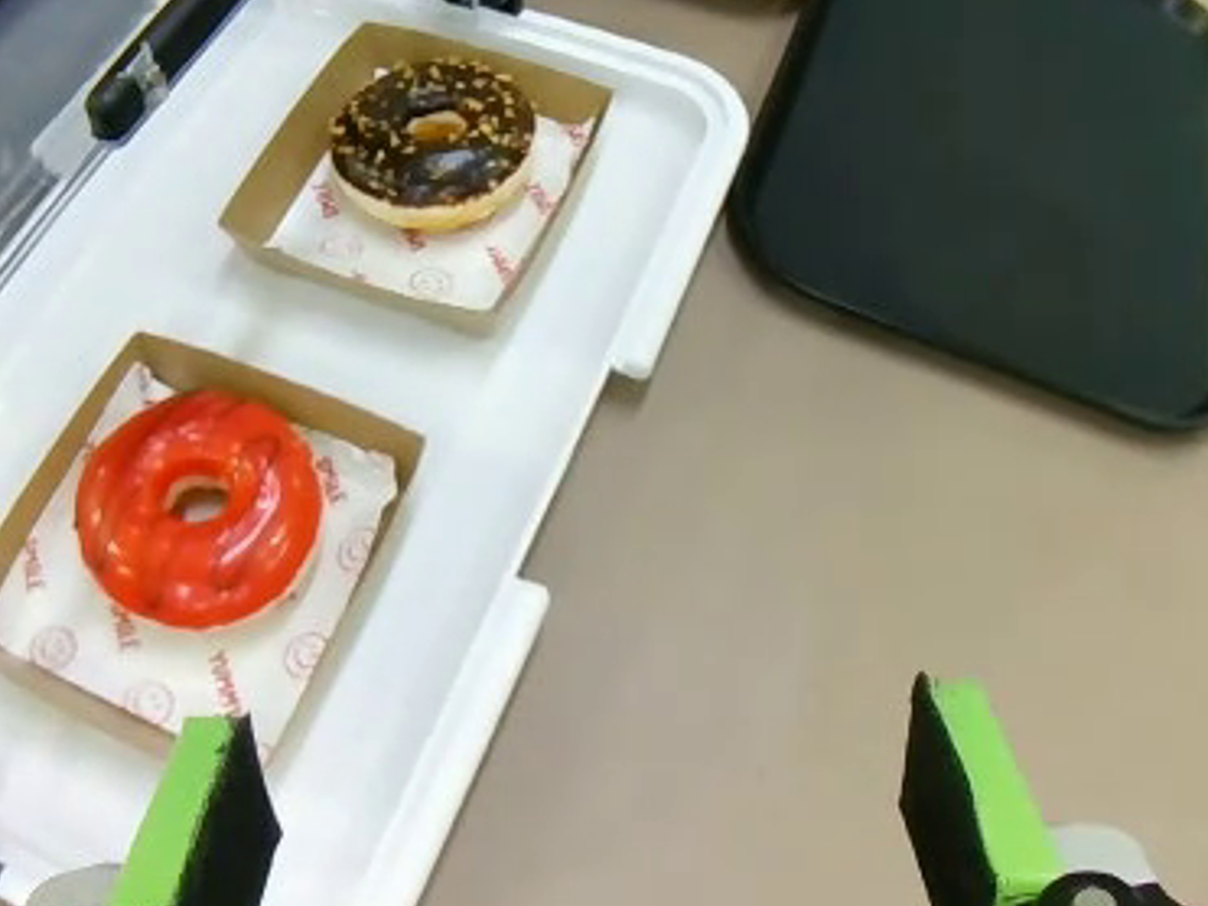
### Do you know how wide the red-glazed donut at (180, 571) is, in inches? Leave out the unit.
3.5

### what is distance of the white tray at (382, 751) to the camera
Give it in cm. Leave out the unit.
39.6

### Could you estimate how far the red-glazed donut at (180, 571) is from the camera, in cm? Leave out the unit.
39.9

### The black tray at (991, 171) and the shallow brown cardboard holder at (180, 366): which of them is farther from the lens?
black tray

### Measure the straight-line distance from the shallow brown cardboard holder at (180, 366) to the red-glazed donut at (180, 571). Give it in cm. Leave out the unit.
9.6

